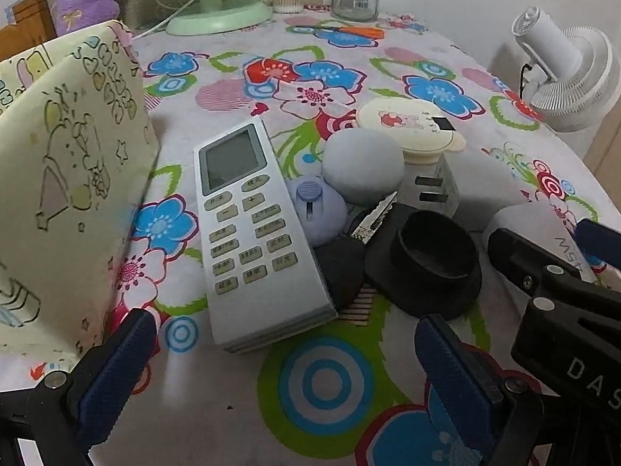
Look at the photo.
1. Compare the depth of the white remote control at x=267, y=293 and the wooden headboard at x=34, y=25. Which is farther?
I think the wooden headboard.
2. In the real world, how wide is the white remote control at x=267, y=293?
Somewhere near 4.2 cm.
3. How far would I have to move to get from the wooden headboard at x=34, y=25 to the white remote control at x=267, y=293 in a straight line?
It comes to 70.6 cm.
